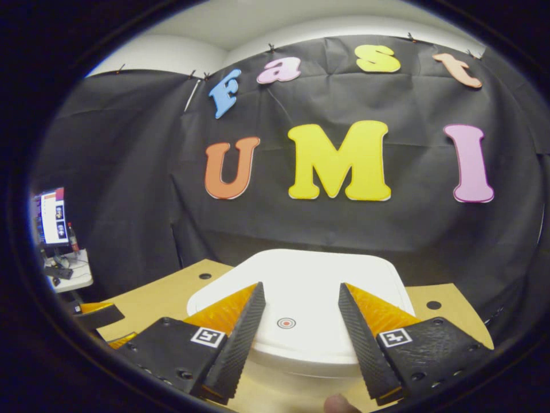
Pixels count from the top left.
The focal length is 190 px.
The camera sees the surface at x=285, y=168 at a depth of 67cm.
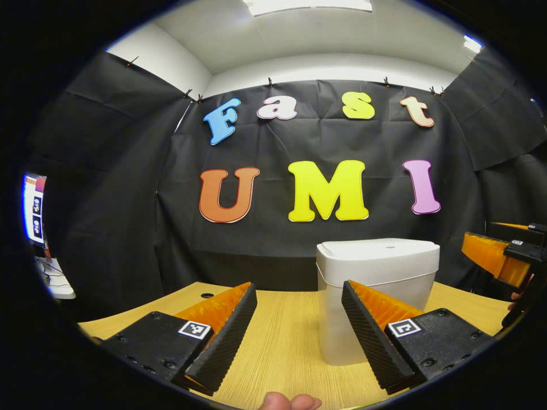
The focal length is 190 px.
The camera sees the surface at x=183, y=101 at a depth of 87cm.
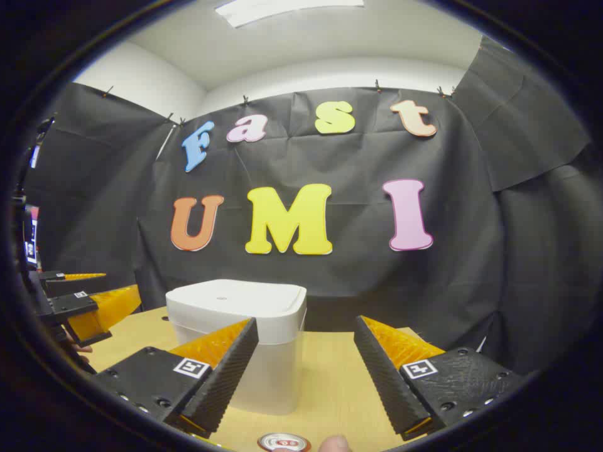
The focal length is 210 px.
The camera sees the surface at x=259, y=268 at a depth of 78cm.
